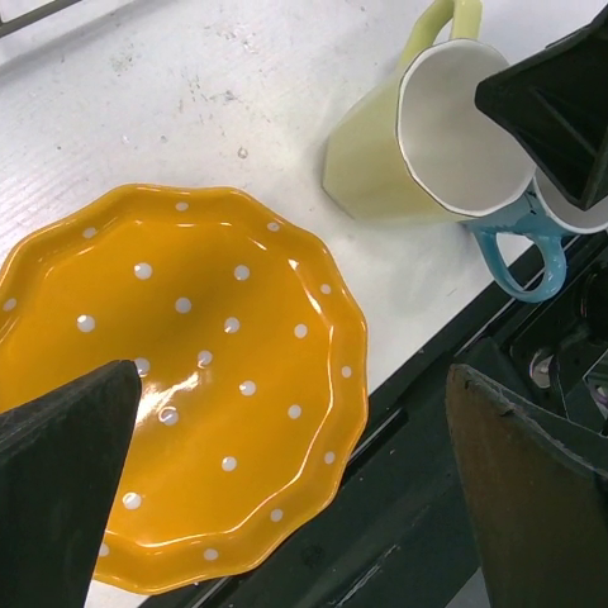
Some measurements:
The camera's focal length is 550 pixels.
### If you push the blue mug at pixel (542, 215) sideways from its left side, as seen from the camera, does it move toward the gripper or away from the gripper?
away from the gripper

### Sweeping a sheet leftward across the whole view, which ends up covered last: the blue mug at pixel (542, 215) or the pale-yellow mug at pixel (426, 164)?
the pale-yellow mug

### Suppose the robot wants the pale-yellow mug at pixel (426, 164) to leave its view as fast as possible. Should it rotate the camera left or right?
left

